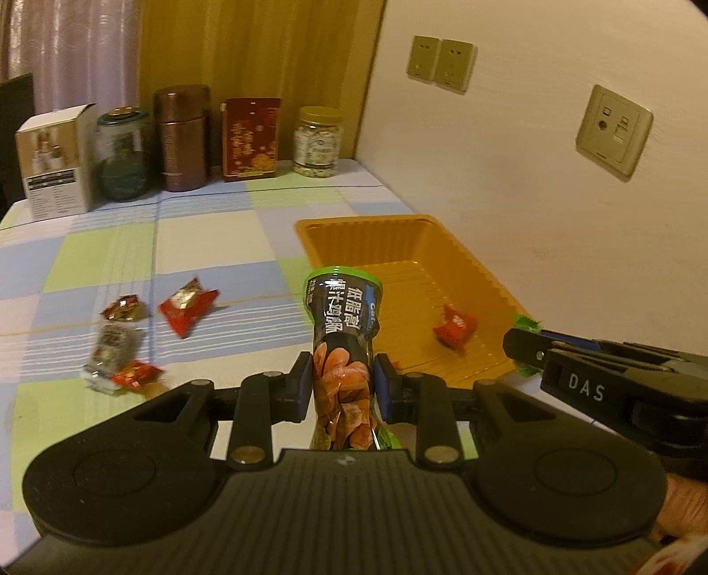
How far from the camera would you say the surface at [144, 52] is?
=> Approximately 43.0 centimetres.
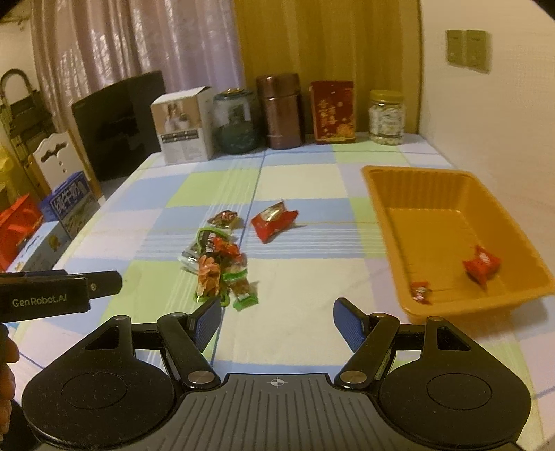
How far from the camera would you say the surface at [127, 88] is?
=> Approximately 66.3 centimetres.
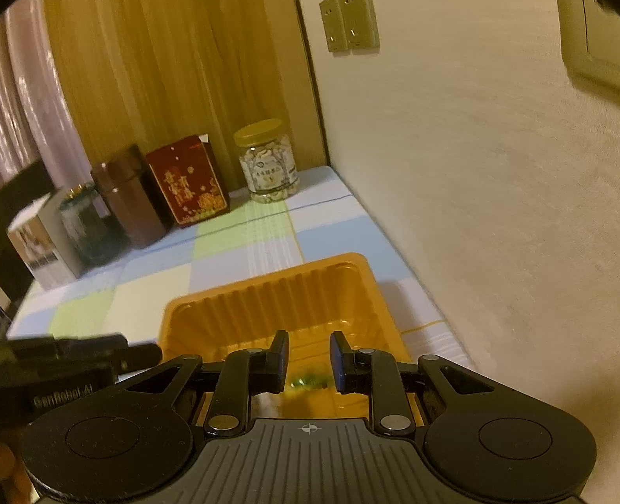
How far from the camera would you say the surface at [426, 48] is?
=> Approximately 17.2 centimetres.
